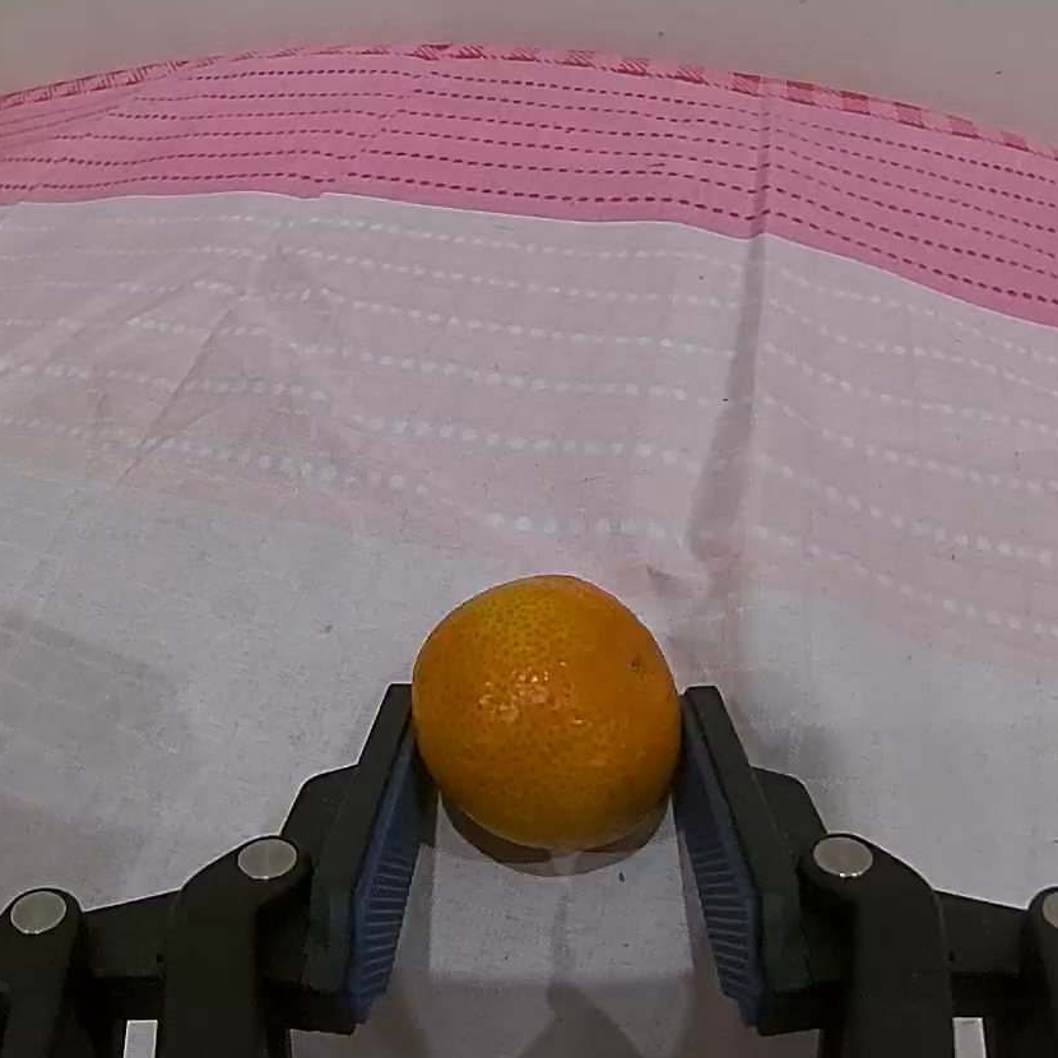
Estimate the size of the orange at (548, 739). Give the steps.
Actual size ≈ 3.8 cm
Edges: (530, 577), (561, 855)
Size in the image = √((561 − 530)² + (855 − 577)²) = 280 px
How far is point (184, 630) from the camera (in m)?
0.137
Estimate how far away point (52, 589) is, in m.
0.142
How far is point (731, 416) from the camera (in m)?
0.170
